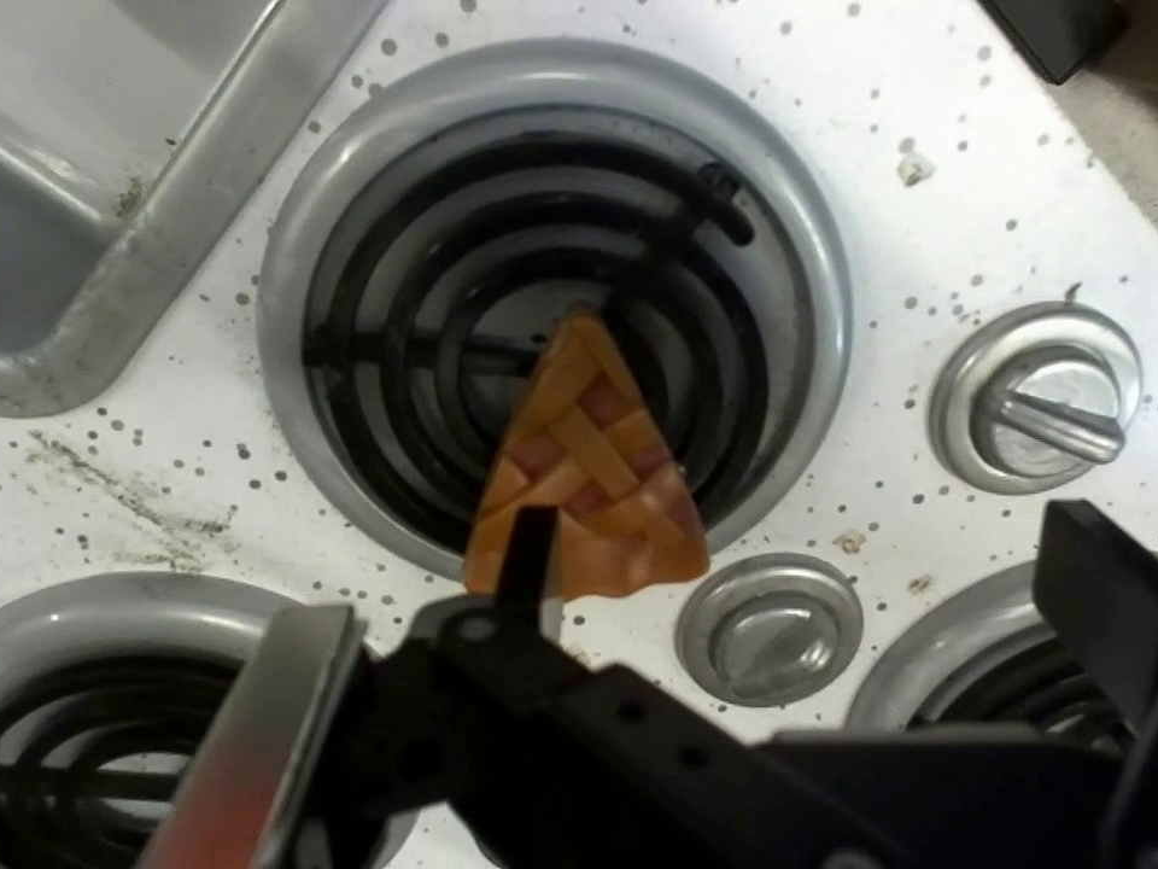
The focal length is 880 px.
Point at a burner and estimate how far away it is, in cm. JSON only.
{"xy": [554, 179], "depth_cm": 18.5}
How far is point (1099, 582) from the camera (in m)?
0.140
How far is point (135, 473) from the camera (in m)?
0.217
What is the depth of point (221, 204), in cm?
18.7
